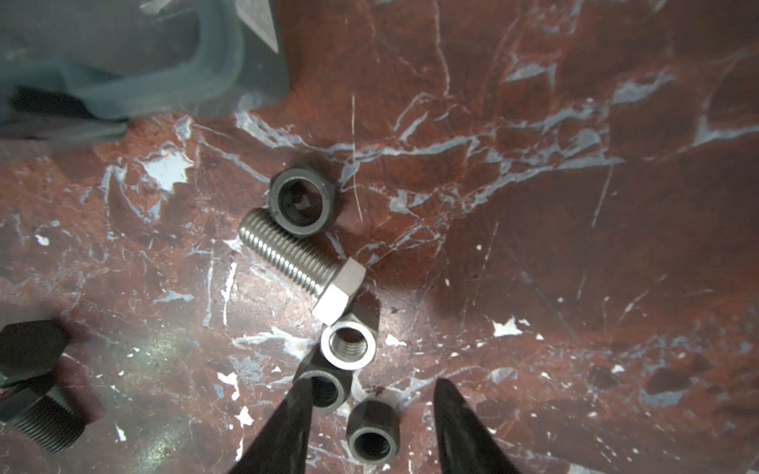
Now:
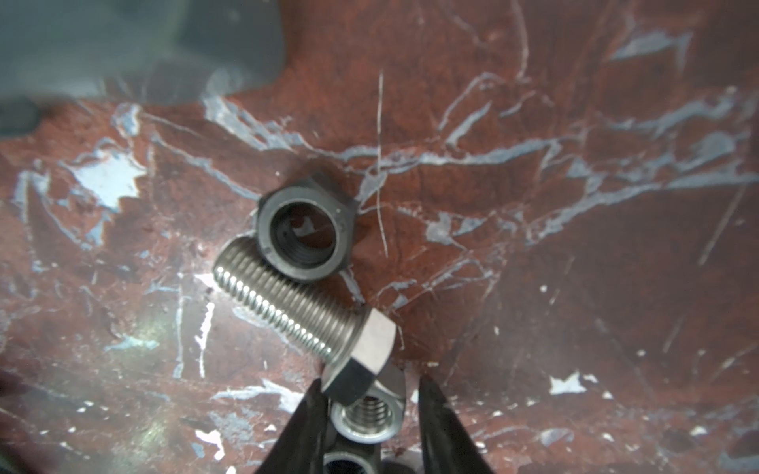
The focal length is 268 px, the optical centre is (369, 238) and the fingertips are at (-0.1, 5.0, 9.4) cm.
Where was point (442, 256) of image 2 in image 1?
[402, 223]
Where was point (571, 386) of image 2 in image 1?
[510, 329]
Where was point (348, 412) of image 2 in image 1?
[333, 341]
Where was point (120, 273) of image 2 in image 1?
[169, 240]
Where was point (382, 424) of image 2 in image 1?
[359, 355]
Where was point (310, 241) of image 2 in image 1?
[306, 213]
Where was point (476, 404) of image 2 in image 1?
[437, 346]
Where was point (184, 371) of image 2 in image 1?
[211, 320]
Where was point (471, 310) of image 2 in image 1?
[427, 265]
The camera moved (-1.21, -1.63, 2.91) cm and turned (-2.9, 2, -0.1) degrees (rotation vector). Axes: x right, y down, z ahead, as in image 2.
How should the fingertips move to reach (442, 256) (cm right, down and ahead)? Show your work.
Same point in image 1: (402, 223)
Lens distortion: small
Without the rotation = (402, 223) rotated by (2.9, -2, 0.1) degrees = (393, 209)
Shift in x = 393 − 442 = -49 px
Pixels from centre = 393 − 369 = 24 px
Depth = (focal length × move right − pixels from centre × move ahead) / shift = (268 × (-1.21) − 24 × 2.91) / (-49) = (-324.28 − 69.84) / (-49) = -394.12 / (-49) = 8.0 cm
Right of the camera = (x − centre x) × depth / focal length = (442 − 369) × 8.0 / 268 = 2.2 cm
Down from the camera = (y − centre y) × depth / focal length = (256 − 238) × 8.0 / 268 = 0.5 cm
Offset = (right, down, depth) − fingertips = (2.2, 0.5, 8.0) − (-0.1, 5.0, 9.4) = (2.3, -4.5, -1.4) cm
If I closed now, would that point be between the fingertips? no
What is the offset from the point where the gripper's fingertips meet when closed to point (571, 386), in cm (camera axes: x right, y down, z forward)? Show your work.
Same point in image 1: (510, 329)
Lens distortion: small
Without the rotation = (510, 329) rotated by (2.9, -2, 0.1) degrees = (496, 313)
Shift in x = 496 − 571 = -75 px
Pixels from centre = 496 − 369 = 127 px
Depth = (focal length × move right − pixels from centre × move ahead) / shift = (268 × (-1.21) − 127 × 2.91) / (-75) = (-324.28 − 369.57) / (-75) = -693.85 / (-75) = 9.3 cm
Right of the camera ≈ 7.0 cm
Down from the camera ≈ 4.8 cm
Offset = (right, down, depth) − fingertips = (7.0, 4.8, 9.3) − (-0.1, 5.0, 9.4) = (7.1, -0.2, -0.1) cm
If I closed now, would that point be between the fingertips? no
